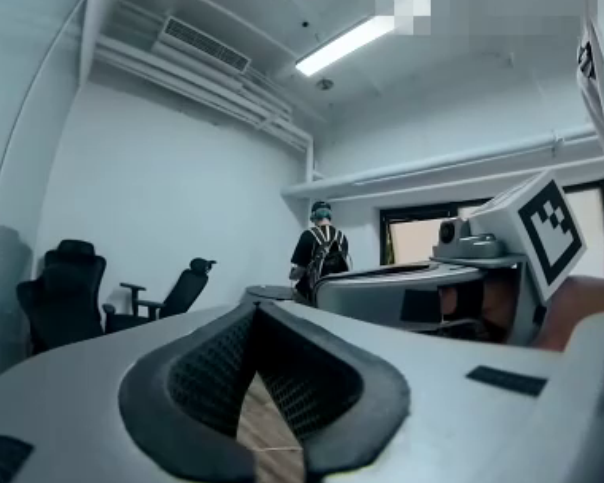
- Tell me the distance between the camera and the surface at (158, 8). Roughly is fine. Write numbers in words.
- One hundred thirty-two centimetres
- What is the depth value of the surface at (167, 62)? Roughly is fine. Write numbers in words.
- One hundred fifty-two centimetres
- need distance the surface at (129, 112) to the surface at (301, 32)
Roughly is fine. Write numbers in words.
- Two hundred one centimetres
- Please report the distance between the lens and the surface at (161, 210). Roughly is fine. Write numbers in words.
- Two hundred eleven centimetres
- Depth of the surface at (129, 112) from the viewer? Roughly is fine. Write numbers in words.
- One hundred seventy-four centimetres
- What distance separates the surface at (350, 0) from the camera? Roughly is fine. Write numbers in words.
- One hundred fifty-three centimetres
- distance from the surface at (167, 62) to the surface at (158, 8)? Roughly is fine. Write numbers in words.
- Sixty-seven centimetres
